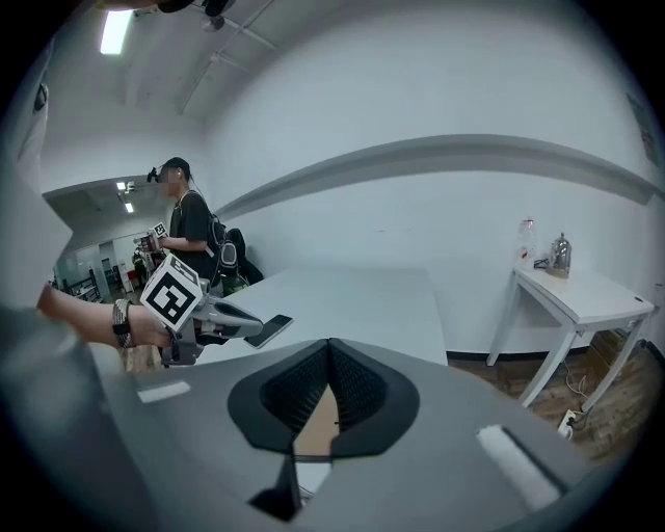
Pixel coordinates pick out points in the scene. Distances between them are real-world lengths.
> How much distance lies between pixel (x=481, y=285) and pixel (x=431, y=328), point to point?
Approximately 751 millimetres
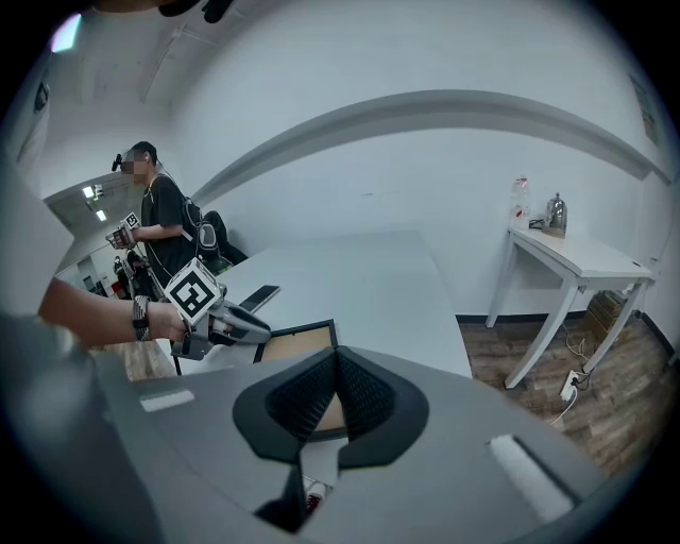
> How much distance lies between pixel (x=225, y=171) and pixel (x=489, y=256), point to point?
Approximately 2154 millimetres
